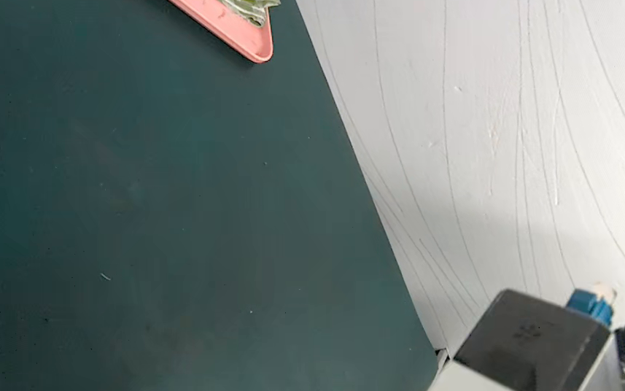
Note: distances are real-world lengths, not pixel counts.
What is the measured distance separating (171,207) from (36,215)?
0.10 metres

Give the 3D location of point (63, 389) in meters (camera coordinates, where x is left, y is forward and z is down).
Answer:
(0.132, 0.271, 0.099)

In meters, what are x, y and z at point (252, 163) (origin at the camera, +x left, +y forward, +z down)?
(0.054, 0.483, -0.026)

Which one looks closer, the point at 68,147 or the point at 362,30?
the point at 68,147

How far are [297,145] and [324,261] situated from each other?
12.5cm

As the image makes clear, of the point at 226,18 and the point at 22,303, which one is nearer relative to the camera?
the point at 22,303

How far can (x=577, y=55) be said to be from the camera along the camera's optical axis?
0.57 metres

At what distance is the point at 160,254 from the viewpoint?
355 mm

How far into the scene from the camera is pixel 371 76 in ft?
2.28

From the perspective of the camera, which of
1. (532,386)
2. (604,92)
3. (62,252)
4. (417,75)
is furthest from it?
(417,75)

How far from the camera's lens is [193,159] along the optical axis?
0.42 m

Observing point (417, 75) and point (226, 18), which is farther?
point (417, 75)

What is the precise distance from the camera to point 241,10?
539 mm

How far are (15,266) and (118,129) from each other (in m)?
0.12

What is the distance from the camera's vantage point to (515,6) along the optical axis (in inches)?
23.56

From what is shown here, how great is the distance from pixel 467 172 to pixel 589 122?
15.9 centimetres

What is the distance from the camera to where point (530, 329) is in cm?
11.0

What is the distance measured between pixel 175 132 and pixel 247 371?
0.19 metres

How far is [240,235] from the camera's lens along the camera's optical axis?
1.414ft

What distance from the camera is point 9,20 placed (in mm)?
333

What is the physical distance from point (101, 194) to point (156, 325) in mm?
86

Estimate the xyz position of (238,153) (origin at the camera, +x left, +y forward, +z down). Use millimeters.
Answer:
(65, 470, -33)

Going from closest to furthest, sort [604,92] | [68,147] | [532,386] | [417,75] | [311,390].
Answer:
1. [532,386]
2. [68,147]
3. [311,390]
4. [604,92]
5. [417,75]
